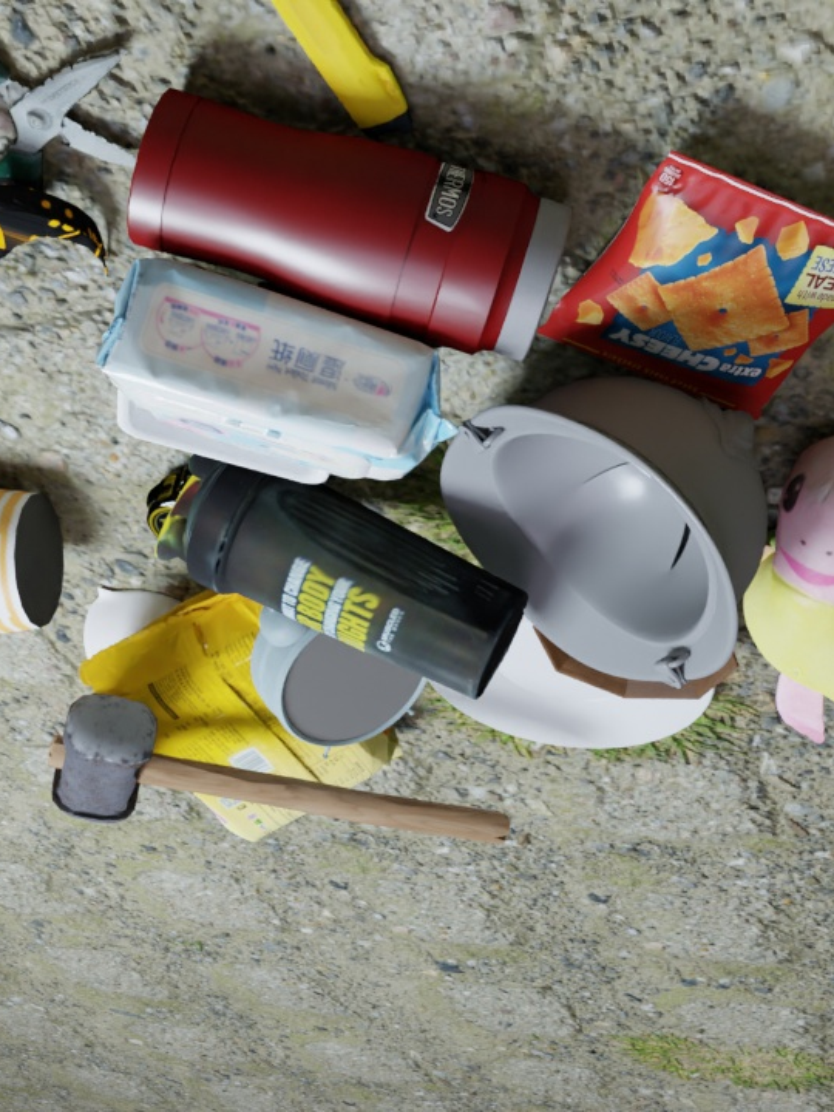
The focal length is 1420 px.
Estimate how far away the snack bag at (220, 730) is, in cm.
105.5
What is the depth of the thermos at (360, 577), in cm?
85.9
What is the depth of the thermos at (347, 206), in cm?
69.0
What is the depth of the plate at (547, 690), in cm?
100.7
